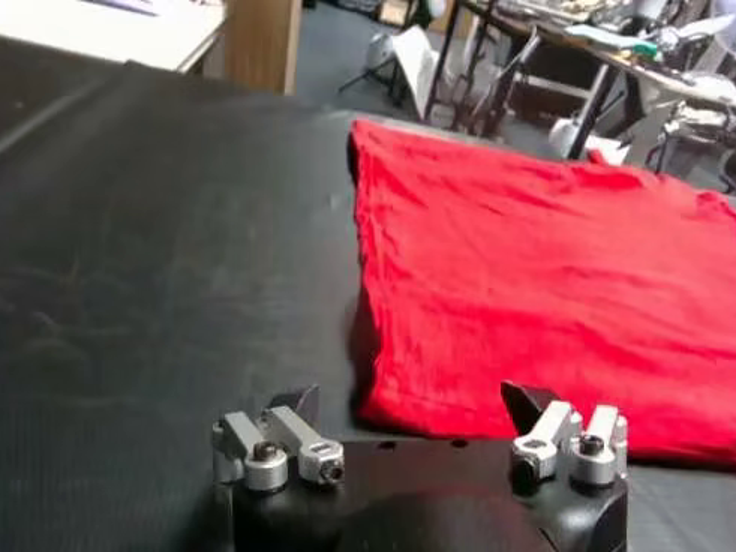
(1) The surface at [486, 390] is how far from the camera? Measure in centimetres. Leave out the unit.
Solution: 26.9
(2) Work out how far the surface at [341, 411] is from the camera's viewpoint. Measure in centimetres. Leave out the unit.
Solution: 24.1
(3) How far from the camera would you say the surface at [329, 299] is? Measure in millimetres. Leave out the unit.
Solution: 307
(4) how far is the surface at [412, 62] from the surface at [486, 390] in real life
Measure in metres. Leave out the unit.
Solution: 3.168
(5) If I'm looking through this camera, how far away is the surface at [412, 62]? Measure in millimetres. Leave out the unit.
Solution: 3097
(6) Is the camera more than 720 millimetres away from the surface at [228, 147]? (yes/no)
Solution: No.
